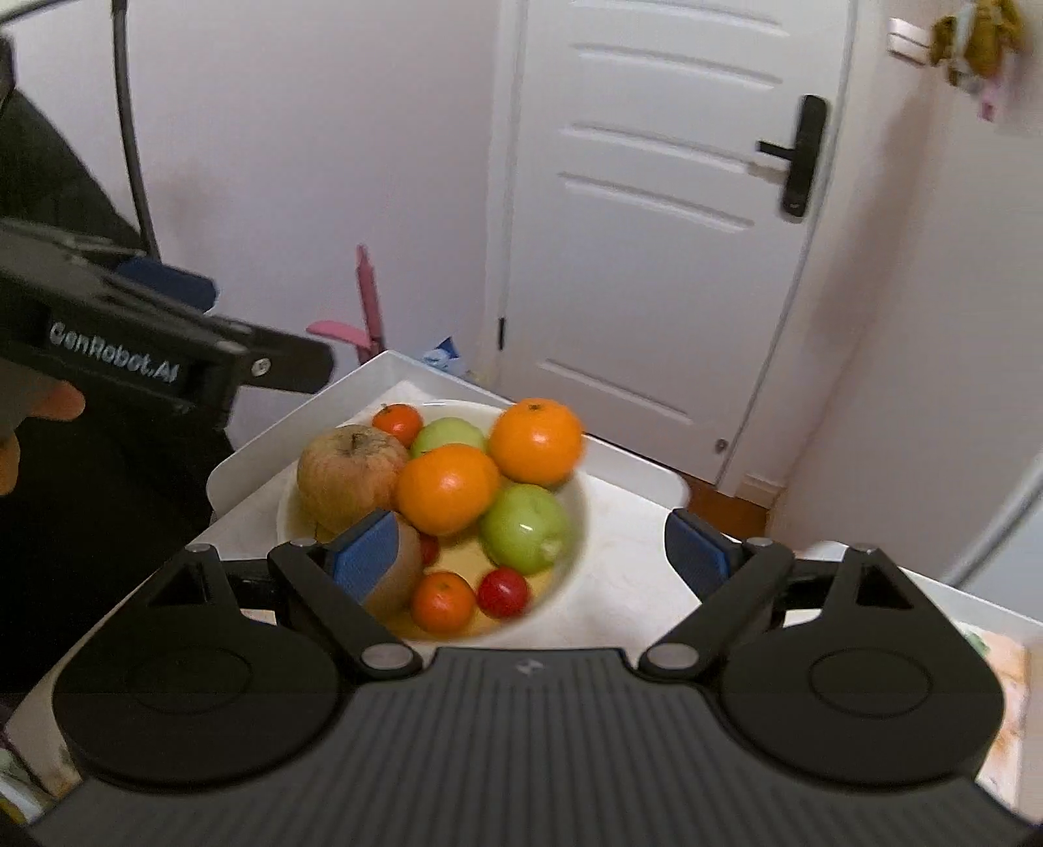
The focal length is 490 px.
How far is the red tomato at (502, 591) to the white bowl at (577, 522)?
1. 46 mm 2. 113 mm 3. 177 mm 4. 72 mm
4.
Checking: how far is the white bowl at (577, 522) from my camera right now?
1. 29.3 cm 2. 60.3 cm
1.
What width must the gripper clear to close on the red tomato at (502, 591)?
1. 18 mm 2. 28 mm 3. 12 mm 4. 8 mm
2.
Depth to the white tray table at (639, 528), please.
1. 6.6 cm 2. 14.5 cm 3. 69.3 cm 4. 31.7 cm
4.
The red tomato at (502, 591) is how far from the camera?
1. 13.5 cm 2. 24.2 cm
2.
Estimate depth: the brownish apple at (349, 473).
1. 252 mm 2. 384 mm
1.
